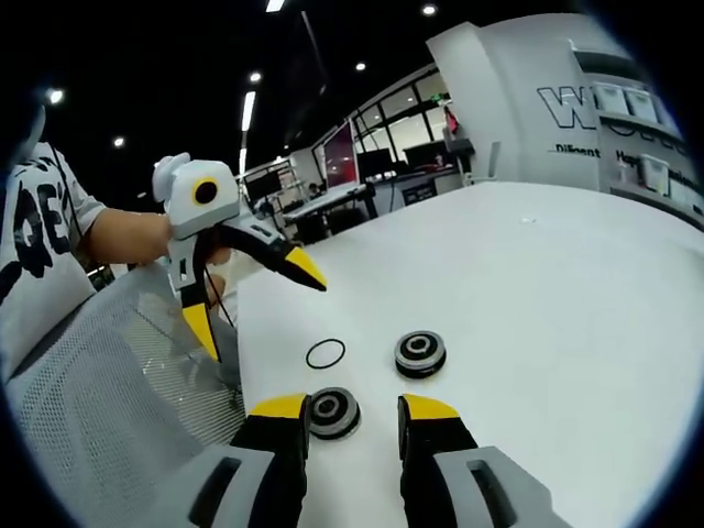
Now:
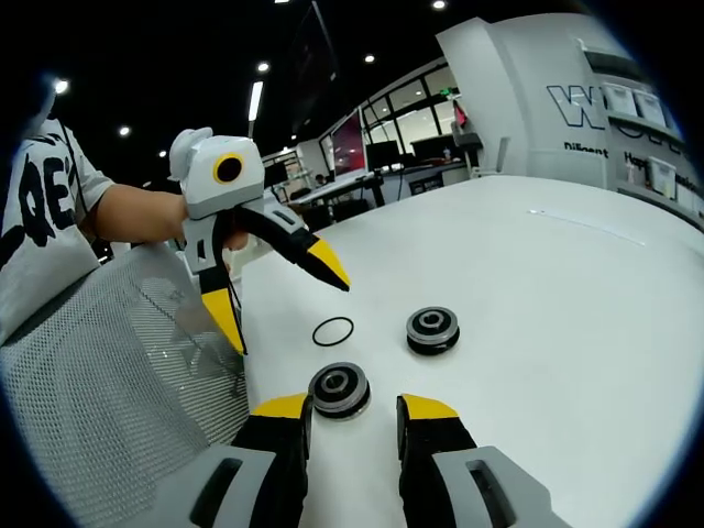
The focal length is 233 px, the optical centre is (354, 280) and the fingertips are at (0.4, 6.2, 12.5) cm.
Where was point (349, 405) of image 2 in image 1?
[341, 427]
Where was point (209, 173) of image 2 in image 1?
[188, 196]
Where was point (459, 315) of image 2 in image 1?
[446, 336]
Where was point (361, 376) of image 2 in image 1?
[351, 401]
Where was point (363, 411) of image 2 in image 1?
[355, 431]
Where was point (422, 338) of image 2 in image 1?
[410, 363]
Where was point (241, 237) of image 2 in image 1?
[223, 252]
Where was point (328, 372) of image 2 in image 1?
[320, 397]
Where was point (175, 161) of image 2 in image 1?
[158, 185]
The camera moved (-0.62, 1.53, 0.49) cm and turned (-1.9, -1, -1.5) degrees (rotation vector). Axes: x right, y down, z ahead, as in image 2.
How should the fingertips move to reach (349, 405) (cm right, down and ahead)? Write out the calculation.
Same point in image 1: (341, 427)
Lens distortion: too large to triangulate
Depth by eye ≈ 13.3 cm
Right of the camera ≈ -0.3 cm
Down from the camera ≈ 7.9 cm
From the fingertips = (right, down, depth) - fingertips = (-0.3, 7.9, 13.3) - (0.4, 6.2, 12.5) = (-0.7, 1.7, 0.8) cm
If I closed now, would that point be between the fingertips? maybe
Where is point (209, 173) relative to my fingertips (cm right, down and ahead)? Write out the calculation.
Same point in image 1: (188, 196)
Lens distortion: too large to triangulate
Depth by eye ≈ 14.5 cm
Right of the camera ≈ -11.6 cm
Down from the camera ≈ -8.6 cm
From the fingertips = (right, down, depth) - fingertips = (-11.6, -8.6, 14.5) - (0.4, 6.2, 12.5) = (-12.0, -14.8, 2.0) cm
If I closed now, would that point be between the fingertips? no
